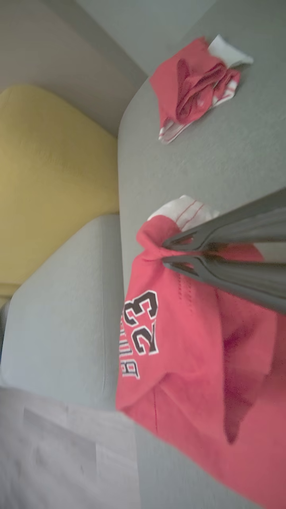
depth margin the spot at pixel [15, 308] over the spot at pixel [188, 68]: 79 centimeters
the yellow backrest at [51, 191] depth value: 58 centimeters
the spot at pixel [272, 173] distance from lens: 23 centimeters
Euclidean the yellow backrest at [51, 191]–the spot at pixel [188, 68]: 47 centimeters
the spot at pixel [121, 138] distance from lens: 58 centimeters
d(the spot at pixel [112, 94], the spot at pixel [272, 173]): 67 centimeters
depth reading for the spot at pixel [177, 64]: 30 centimeters
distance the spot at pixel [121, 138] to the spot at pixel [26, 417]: 219 centimeters
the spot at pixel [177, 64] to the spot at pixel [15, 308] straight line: 130 centimeters
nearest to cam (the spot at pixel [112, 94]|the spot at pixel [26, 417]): The spot at pixel [112, 94]
